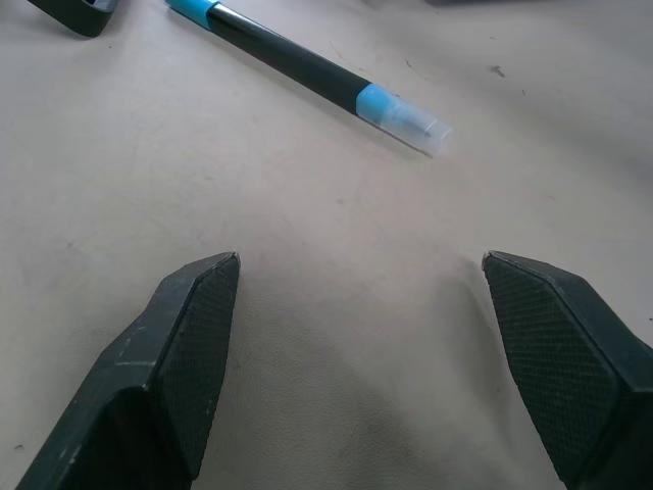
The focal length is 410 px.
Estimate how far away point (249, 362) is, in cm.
9.6
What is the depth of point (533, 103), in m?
0.15
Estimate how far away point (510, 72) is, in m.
0.16
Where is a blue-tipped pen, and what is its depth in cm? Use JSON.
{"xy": [307, 77], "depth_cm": 14.5}
